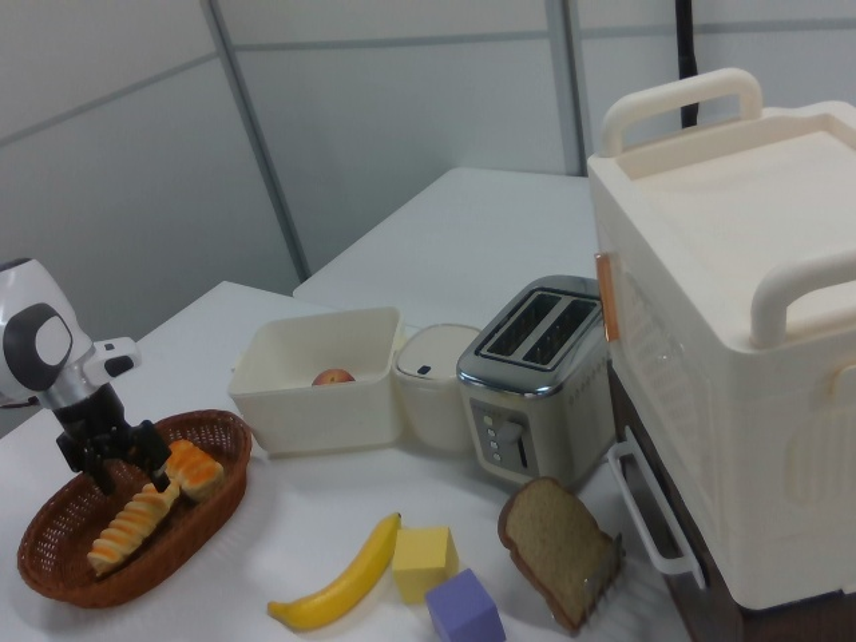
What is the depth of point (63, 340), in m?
0.92
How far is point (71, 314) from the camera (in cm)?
98.2
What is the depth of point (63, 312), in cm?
96.7
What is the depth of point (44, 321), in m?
0.90
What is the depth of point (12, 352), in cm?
85.8
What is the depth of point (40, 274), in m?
0.95
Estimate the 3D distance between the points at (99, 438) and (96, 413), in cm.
5.3
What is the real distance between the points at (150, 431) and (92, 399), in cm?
8.1
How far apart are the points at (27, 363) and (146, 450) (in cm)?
21.7
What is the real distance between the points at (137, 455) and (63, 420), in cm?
10.1
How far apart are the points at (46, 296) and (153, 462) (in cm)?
25.0
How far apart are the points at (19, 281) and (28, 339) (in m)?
0.09
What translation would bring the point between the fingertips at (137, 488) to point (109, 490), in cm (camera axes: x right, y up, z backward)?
-4.2, -0.4, -1.0
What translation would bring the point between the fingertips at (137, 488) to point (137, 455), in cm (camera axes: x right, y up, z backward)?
1.8, 5.4, 5.0
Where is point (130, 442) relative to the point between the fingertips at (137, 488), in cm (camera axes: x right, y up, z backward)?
0.6, 7.0, 4.2
